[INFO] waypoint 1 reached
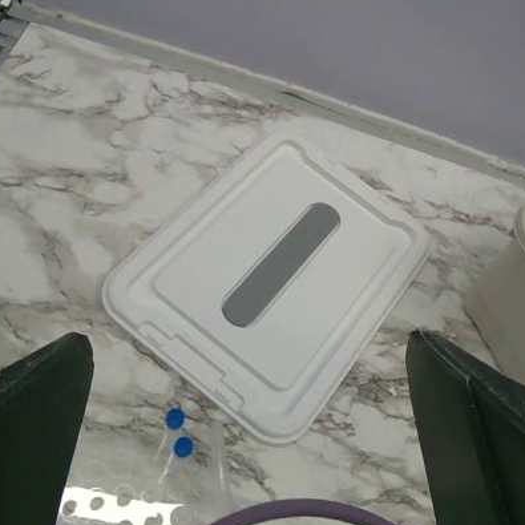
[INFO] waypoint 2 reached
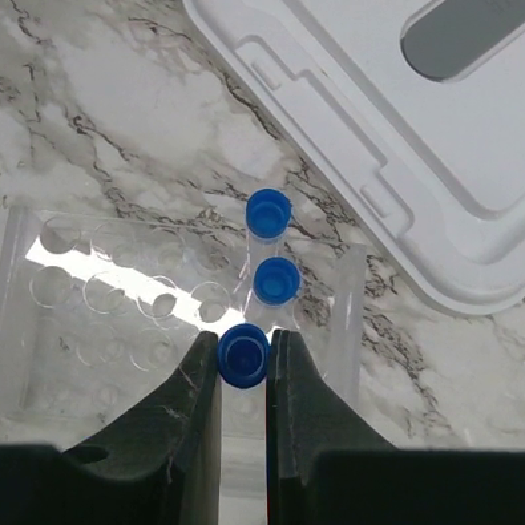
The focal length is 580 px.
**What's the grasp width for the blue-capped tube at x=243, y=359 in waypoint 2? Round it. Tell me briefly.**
Measured across, the blue-capped tube at x=243, y=359 in waypoint 2 comes to 1 cm.

